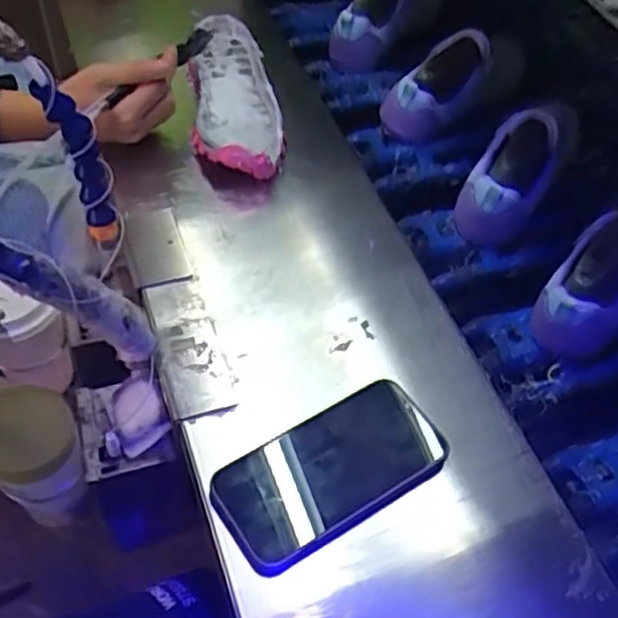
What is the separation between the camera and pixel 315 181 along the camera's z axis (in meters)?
0.70

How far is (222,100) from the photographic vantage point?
763 mm

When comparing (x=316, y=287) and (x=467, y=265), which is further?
(x=467, y=265)

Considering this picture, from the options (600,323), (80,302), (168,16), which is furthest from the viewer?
(168,16)

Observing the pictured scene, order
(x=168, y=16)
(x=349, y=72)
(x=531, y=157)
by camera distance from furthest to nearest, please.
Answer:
(x=168, y=16), (x=349, y=72), (x=531, y=157)

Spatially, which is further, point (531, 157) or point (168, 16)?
point (168, 16)

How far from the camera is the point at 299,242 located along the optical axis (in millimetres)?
646

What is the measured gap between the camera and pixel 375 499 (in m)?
0.49

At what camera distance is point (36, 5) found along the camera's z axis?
977mm

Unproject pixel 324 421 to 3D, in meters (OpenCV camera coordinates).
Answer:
(0.011, 0.083, 0.526)

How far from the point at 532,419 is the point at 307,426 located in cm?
21.4

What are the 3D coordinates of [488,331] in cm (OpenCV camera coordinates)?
(16.4, 2.1, 65.5)

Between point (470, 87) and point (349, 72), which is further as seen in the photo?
point (349, 72)

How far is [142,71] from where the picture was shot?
66.3cm

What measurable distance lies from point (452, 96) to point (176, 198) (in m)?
0.34

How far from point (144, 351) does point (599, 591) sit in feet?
1.20

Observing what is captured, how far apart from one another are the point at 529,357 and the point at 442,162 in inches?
10.86

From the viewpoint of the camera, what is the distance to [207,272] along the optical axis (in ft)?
2.05

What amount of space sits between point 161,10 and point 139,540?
30.03 inches

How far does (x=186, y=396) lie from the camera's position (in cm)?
53.9

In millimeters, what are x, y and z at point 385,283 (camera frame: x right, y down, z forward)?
(67, -22, 630)

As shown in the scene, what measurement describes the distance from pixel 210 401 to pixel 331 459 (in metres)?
0.10

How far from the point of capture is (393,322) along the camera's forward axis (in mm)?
612
